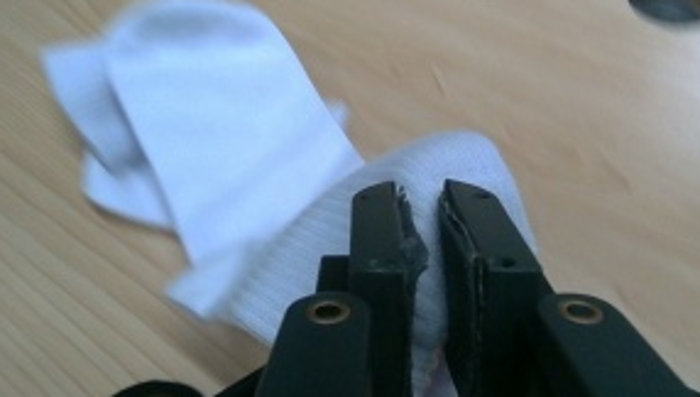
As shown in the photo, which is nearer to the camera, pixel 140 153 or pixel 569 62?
pixel 140 153

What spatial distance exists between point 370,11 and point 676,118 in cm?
17.3

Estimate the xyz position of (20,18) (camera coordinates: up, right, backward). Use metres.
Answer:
(0.110, -0.200, -0.331)

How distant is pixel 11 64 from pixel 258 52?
157 mm

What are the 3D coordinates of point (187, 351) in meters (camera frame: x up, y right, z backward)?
(-0.063, -0.066, -0.221)

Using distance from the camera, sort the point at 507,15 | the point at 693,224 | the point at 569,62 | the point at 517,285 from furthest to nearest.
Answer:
the point at 507,15
the point at 569,62
the point at 693,224
the point at 517,285

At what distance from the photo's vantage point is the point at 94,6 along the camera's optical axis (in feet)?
1.085

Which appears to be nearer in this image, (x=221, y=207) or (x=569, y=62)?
(x=221, y=207)

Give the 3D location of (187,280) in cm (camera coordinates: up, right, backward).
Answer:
(-3.5, -6.9, -23.0)

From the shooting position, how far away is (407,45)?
292mm

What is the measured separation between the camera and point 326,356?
0.206ft

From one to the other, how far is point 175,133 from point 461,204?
0.611 feet

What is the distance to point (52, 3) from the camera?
0.335 metres

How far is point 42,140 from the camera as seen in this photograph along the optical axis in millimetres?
282

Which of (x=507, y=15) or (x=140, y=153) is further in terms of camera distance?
(x=507, y=15)

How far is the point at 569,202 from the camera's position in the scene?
0.779ft

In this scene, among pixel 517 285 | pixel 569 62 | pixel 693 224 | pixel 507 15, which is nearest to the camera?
pixel 517 285

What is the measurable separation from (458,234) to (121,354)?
183 millimetres

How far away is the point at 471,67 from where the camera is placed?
0.281m

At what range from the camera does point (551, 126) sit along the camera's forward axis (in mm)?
258

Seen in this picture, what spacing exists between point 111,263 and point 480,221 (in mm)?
203

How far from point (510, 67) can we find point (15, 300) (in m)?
0.261

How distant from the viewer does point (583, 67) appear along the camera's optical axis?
27.4cm
